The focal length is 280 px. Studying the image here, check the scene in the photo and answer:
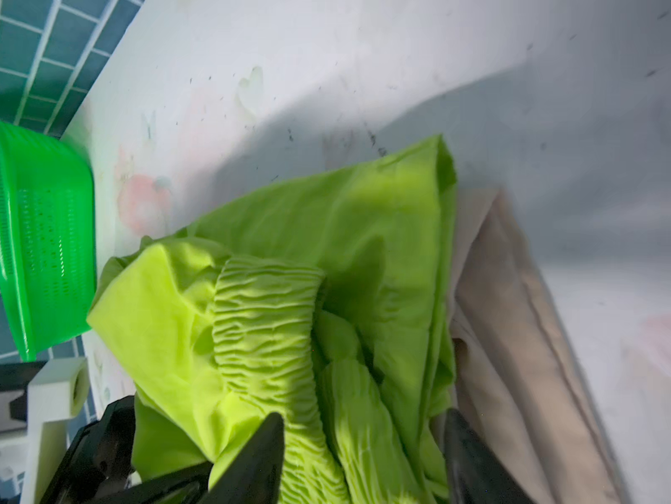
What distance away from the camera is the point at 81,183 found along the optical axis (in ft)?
1.599

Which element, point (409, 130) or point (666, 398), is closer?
point (666, 398)

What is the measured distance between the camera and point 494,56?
0.418 feet

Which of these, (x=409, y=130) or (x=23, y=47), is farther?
(x=23, y=47)

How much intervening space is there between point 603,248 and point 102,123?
1.926 feet

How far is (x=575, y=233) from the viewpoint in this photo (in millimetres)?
112

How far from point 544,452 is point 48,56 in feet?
2.228

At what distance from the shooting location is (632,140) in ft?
0.324

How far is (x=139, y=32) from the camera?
1.144 feet

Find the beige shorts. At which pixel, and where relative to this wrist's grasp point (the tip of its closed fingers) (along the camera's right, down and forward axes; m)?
(512, 326), offset (0.080, -0.019, 0.038)

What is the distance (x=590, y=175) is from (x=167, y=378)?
9.16 inches

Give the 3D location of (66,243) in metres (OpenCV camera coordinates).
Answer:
(-0.429, -0.011, 0.494)

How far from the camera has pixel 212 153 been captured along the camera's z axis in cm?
28.1

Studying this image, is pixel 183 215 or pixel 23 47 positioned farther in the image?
pixel 23 47

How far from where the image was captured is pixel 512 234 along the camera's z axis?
0.416 feet

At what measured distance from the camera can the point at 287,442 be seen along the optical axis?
0.340 ft

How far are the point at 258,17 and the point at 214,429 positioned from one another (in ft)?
0.855

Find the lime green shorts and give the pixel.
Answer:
(342, 244)

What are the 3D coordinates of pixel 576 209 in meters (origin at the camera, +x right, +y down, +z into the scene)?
(0.101, -0.017, 0.111)
